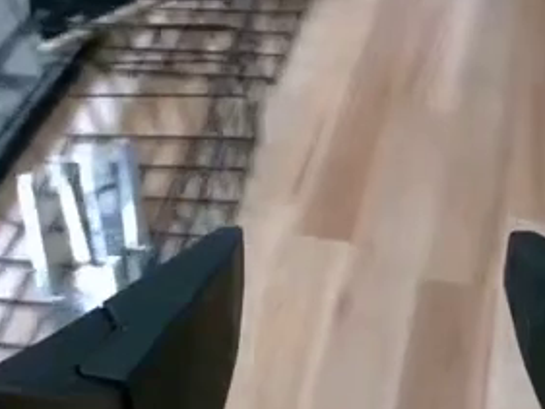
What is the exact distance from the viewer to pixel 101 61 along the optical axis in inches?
21.99

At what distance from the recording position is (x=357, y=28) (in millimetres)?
511

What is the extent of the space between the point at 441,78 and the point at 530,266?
1.268ft

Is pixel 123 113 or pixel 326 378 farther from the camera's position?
pixel 123 113

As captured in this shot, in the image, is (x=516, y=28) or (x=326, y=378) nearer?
(x=326, y=378)

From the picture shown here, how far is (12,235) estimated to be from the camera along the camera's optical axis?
452 mm

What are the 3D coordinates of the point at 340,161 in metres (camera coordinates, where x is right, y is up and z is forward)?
(0.047, 0.030, 0.427)

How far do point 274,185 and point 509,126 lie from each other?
16.3cm

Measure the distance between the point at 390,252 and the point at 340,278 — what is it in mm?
34

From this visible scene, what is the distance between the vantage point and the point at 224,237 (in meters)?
0.104

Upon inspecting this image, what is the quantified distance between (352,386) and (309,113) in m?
0.209

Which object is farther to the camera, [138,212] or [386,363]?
[138,212]

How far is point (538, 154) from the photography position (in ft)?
1.282

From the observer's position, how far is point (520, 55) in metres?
0.449

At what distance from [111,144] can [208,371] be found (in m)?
0.421

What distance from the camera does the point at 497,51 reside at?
0.458m

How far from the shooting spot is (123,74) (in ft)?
1.777

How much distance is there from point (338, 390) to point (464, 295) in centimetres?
8.6

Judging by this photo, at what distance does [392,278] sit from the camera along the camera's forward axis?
0.363 meters

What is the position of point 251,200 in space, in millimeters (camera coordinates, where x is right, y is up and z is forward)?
(-13, 3, 424)

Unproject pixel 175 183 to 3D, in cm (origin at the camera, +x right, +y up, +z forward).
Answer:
(-6.7, 1.6, 44.9)
